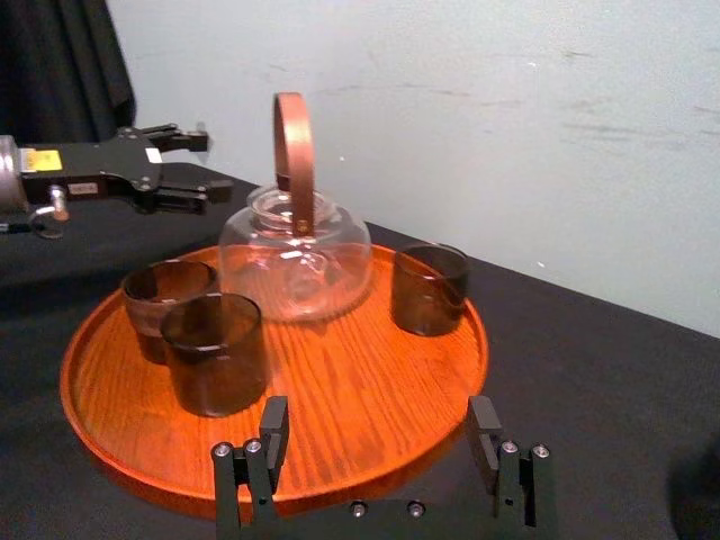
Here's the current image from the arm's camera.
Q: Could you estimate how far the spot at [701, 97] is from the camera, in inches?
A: Estimated at 13.8 inches.
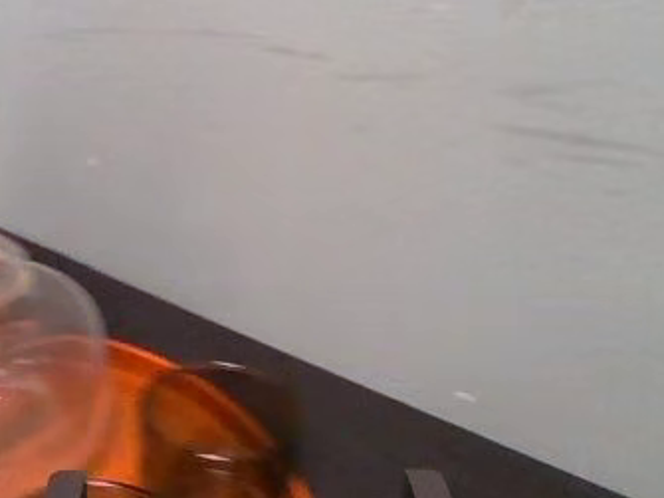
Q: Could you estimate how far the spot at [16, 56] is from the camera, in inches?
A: Estimated at 21.7 inches.
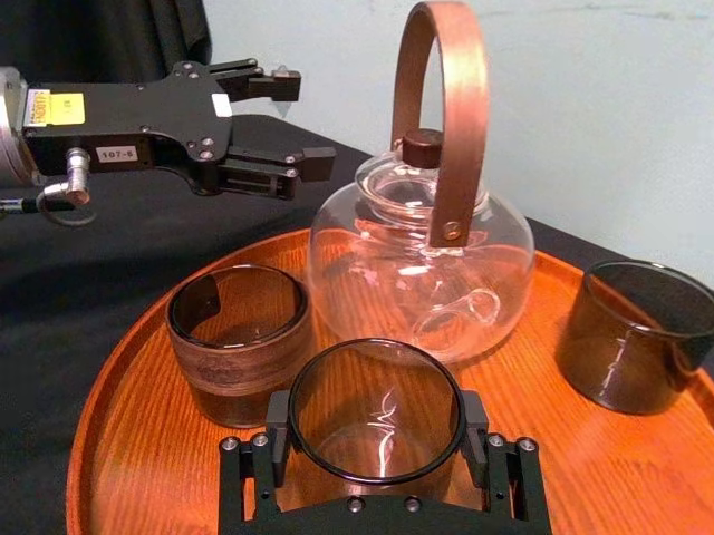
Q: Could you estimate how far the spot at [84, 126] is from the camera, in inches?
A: Estimated at 8.5 inches.
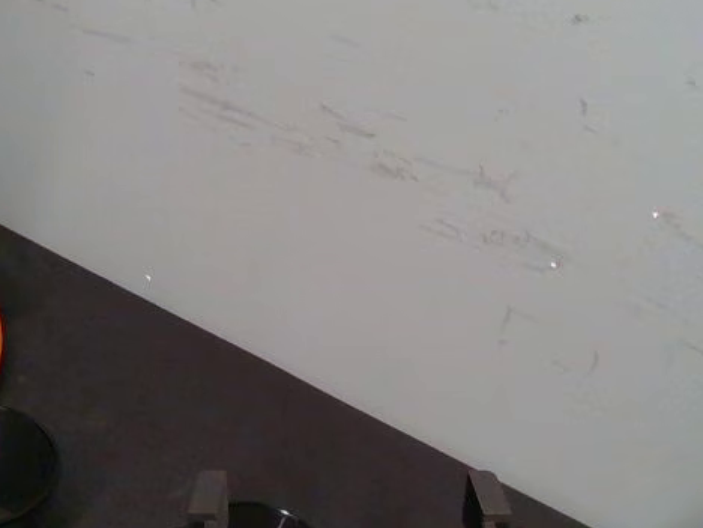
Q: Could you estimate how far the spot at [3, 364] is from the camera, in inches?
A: Estimated at 13.0 inches.
